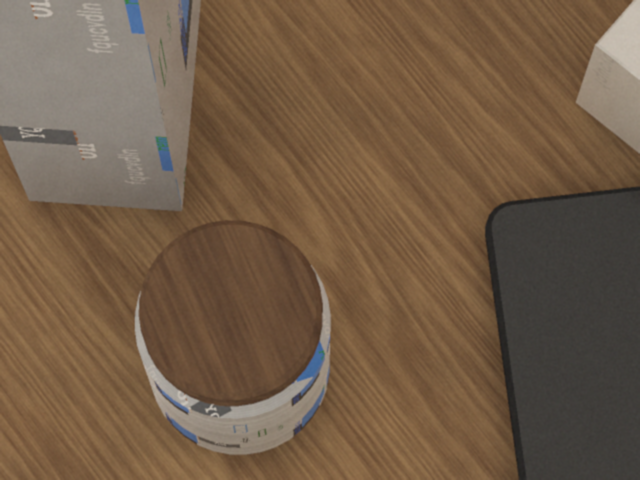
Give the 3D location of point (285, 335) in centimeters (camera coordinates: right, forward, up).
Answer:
(-1.1, 74.4, -2.9)

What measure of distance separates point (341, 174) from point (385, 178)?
0.02 m

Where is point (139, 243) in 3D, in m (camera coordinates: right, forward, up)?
(-0.063, 0.850, -0.001)

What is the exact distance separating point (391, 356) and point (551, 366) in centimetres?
5.5

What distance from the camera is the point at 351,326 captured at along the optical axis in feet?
2.76

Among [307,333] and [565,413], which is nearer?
[307,333]

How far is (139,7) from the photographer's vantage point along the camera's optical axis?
25.56 inches

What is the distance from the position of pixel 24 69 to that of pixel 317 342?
12.5 centimetres

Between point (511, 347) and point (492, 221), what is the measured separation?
0.04 m

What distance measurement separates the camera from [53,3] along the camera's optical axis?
65.1 cm

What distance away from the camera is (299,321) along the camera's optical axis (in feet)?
2.44

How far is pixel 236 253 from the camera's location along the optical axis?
0.75 m

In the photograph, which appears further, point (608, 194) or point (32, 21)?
point (608, 194)

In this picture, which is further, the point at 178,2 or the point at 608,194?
the point at 608,194

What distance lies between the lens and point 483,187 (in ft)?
2.80

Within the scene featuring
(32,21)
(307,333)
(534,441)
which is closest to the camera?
(32,21)

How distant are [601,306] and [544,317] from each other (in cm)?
2.0

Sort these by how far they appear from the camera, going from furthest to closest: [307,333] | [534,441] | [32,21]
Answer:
[534,441] → [307,333] → [32,21]

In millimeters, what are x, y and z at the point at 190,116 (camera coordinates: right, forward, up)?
(-46, 860, 44)

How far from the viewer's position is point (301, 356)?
74.3 centimetres

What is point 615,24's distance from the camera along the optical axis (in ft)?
2.63

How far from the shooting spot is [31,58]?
69.8cm

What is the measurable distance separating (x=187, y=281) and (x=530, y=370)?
0.468 ft
